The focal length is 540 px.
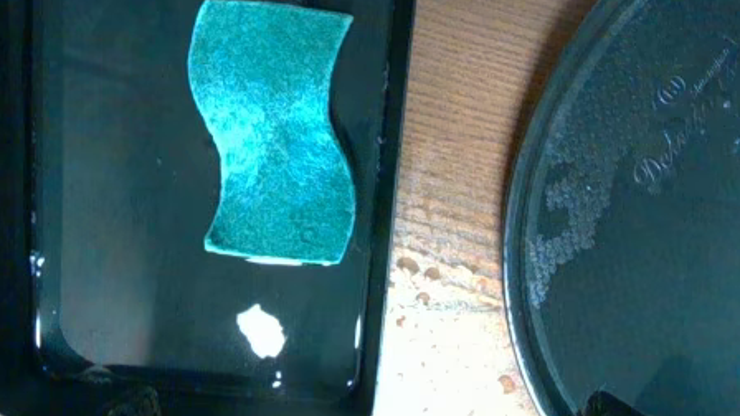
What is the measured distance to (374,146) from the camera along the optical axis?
0.269 metres

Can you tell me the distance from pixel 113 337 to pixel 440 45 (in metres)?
0.226

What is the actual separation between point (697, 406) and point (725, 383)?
0.78 inches

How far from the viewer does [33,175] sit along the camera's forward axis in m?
0.267

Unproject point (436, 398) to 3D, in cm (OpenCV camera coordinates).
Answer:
(3.7, 10.6, 29.2)

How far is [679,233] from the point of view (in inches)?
10.91

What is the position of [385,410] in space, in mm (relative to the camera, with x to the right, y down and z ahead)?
(9, 112, 293)

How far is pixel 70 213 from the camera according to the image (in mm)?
271

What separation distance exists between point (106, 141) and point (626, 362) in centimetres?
29.4

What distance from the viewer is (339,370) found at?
0.285 m

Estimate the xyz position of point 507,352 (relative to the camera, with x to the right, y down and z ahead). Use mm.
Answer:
(75, 79, 290)

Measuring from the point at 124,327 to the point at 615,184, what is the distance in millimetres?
265

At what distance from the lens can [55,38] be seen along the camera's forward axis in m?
0.260

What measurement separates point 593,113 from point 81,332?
28.6 cm

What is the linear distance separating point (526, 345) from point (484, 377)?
32 millimetres

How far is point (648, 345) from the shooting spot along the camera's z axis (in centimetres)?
28.5

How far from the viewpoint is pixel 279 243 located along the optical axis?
0.803 feet

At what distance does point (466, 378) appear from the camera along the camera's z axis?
291 mm

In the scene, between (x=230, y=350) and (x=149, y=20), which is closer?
(x=149, y=20)
